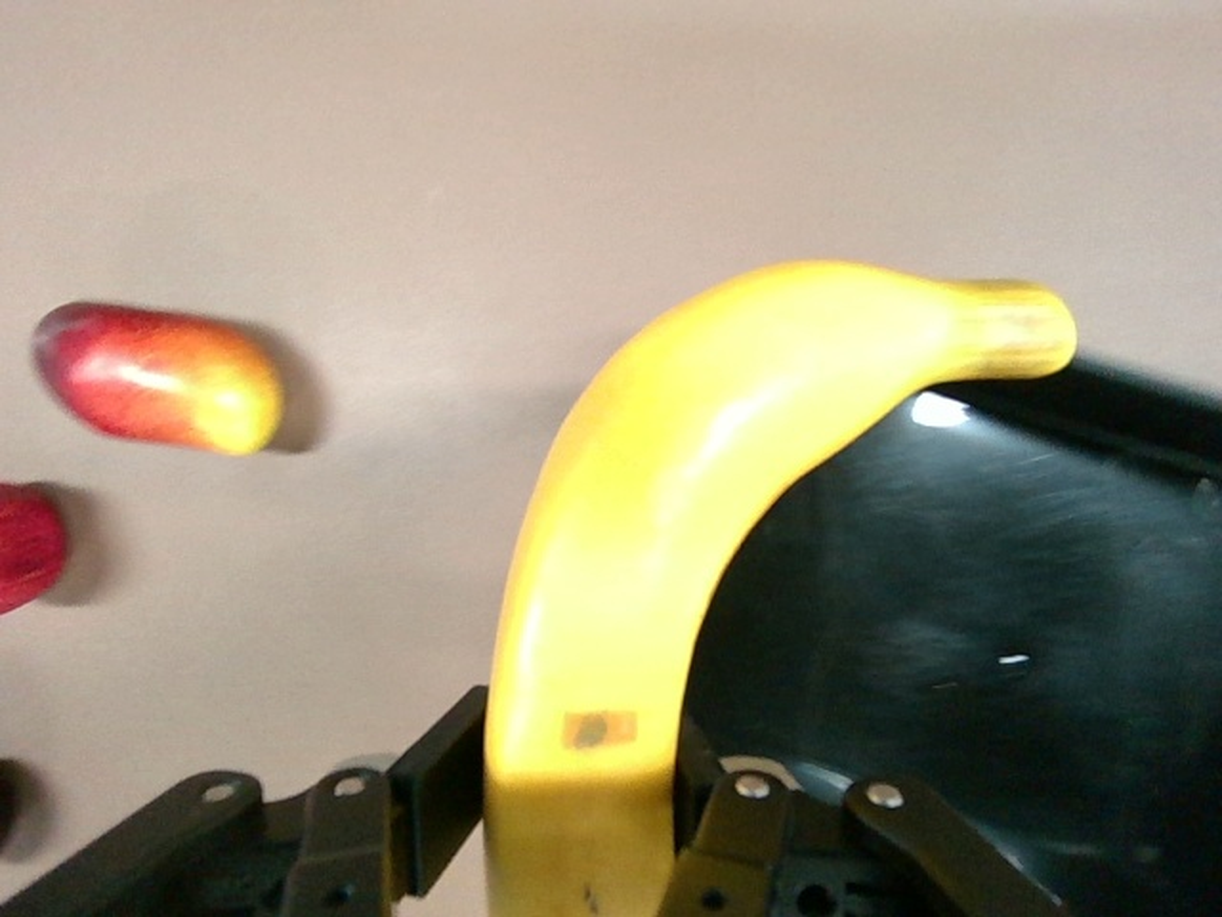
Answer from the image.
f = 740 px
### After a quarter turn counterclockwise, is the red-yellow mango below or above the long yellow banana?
below

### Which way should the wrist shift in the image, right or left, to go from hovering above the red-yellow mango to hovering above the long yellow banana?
right

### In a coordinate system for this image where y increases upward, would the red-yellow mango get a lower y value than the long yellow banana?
no

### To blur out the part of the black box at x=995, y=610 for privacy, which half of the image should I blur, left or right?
right

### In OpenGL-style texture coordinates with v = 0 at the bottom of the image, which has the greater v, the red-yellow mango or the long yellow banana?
the red-yellow mango

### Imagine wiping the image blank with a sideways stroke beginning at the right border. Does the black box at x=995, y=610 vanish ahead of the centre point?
yes

